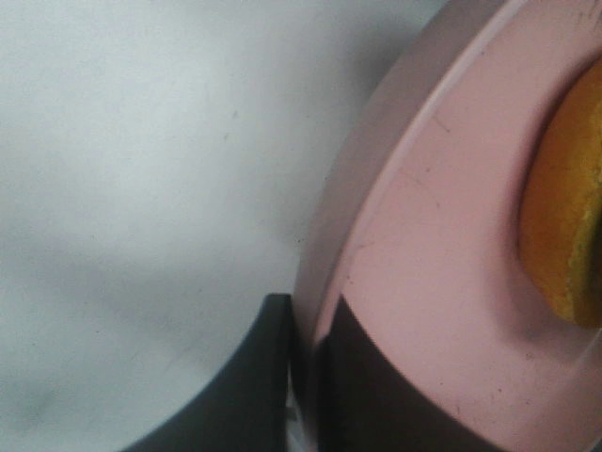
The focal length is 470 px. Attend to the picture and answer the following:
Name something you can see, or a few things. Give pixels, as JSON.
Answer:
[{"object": "pink plate", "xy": [423, 254]}]

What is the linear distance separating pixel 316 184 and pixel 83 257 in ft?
0.349

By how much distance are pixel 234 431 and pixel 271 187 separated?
6.18 inches

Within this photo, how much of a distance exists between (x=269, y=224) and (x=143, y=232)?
5.7cm

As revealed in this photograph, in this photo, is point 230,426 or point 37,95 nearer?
point 230,426

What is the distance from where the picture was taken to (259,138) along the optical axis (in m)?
0.204

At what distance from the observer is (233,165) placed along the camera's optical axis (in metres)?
0.202

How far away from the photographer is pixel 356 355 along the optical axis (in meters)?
0.086

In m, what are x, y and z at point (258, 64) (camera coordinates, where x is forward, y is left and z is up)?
(0.194, 0.017, 0.059)

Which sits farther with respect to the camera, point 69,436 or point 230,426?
point 69,436

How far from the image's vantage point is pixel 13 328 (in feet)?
0.584

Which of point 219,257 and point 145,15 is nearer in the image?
point 145,15

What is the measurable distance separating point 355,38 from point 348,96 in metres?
0.026

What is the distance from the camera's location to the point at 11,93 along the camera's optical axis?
154mm

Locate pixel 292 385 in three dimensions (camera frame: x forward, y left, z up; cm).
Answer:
(10.2, 0.2, -3.8)

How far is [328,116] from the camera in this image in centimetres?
21.9

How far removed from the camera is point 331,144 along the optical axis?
224mm

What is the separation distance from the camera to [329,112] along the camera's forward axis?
21.8 cm
